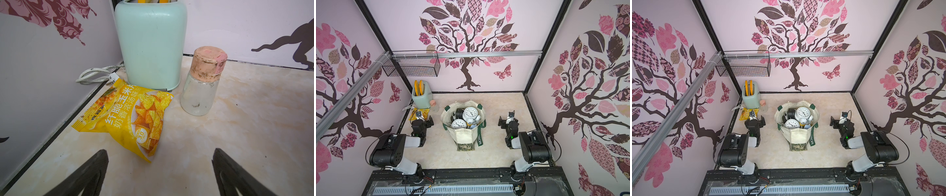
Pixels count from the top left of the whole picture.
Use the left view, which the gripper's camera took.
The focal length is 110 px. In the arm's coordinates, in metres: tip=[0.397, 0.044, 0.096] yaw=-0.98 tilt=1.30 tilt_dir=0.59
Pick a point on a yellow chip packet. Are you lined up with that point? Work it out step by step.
Yellow chip packet: pixel (129, 117)
Going straight down, the gripper lands at: (159, 180)
Gap right in the picture ≈ -0.045 m
Gap up in the picture ≈ 0.068 m
Picture right, in the arm's axes = (cos(yaw), sin(yaw)) = (cos(-0.98), sin(-0.98)) = (0.557, -0.830)
Picture up, in the arm's axes = (-sin(yaw), cos(yaw)) = (0.830, 0.557)
Move = gap right * picture right + gap up * picture up = -0.045 * (0.557, -0.830) + 0.068 * (0.830, 0.557) = (0.031, 0.075) m
New position = tip + move = (0.397, 0.044) + (0.031, 0.075) = (0.428, 0.119) m
Length of the move = sqrt(0.031^2 + 0.075^2) = 0.081 m
Lined up (within 0.02 m)? 0.081 >= 0.02, so no
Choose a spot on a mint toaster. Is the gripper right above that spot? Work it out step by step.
Mint toaster: pixel (149, 47)
Going straight down, the gripper lands at: (159, 180)
Gap right in the picture ≈ -0.014 m
Gap up in the picture ≈ 0.154 m
Picture right, in the arm's axes = (cos(yaw), sin(yaw)) = (cos(-0.98), sin(-0.98)) = (0.557, -0.830)
Picture up, in the arm's axes = (-sin(yaw), cos(yaw)) = (0.830, 0.557)
Move = gap right * picture right + gap up * picture up = -0.014 * (0.557, -0.830) + 0.154 * (0.830, 0.557) = (0.120, 0.097) m
New position = tip + move = (0.397, 0.044) + (0.120, 0.097) = (0.517, 0.141) m
Length of the move = sqrt(0.120^2 + 0.097^2) = 0.154 m
Lined up (within 0.02 m)? 0.154 >= 0.02, so no
